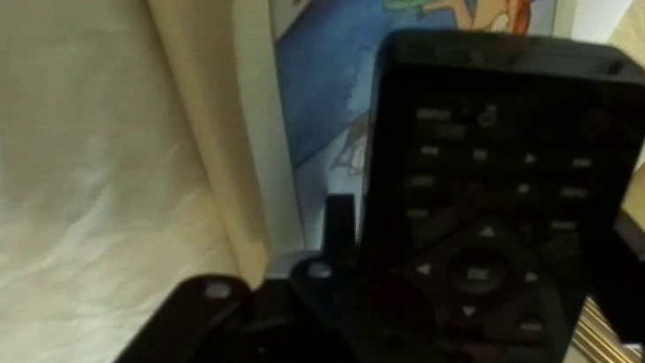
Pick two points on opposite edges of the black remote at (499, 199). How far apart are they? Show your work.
Physical span: about 5.4 cm
Endpoints: (365, 186), (617, 212)
Span in the image = sqrt((617 - 365)^2 + (212 - 186)^2) = 253 px
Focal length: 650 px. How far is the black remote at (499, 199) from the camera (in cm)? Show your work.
Distance from the camera = focal length * physical span / span in the image = 650 * 5.4 / 253 = 13.9 cm
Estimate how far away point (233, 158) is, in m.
0.162
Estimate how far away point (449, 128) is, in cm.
12.9
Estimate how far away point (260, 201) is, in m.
0.168
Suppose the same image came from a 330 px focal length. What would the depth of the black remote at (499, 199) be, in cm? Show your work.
Distance from the camera = focal length * physical span / span in the image = 330 * 5.4 / 253 = 7.0 cm
